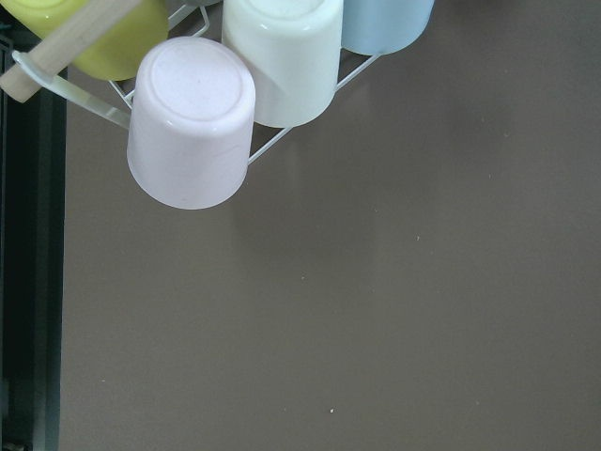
the surface at column 396, row 351 / the surface at column 492, row 432 distance: 11 cm.
the surface at column 492, row 432 vs the surface at column 207, row 57 nearer camera: The surface at column 207, row 57.
sensor-to-surface at column 396, row 351 distance: 37 cm.
depth of the surface at column 246, row 78: 22 cm.
larger camera distance the surface at column 213, row 130 or the surface at column 420, row 229: The surface at column 420, row 229.
the surface at column 579, row 230 camera depth: 36 cm.
